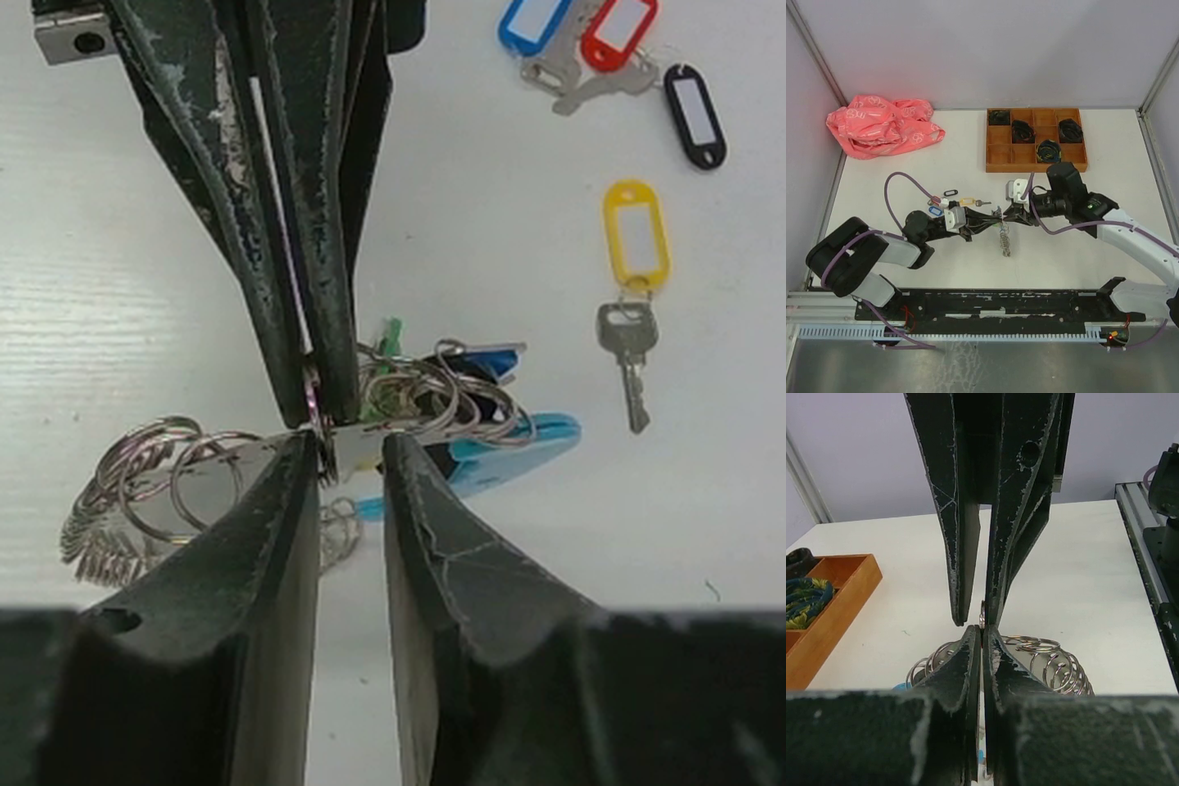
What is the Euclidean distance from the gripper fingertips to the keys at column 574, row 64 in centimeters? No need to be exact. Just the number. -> 29
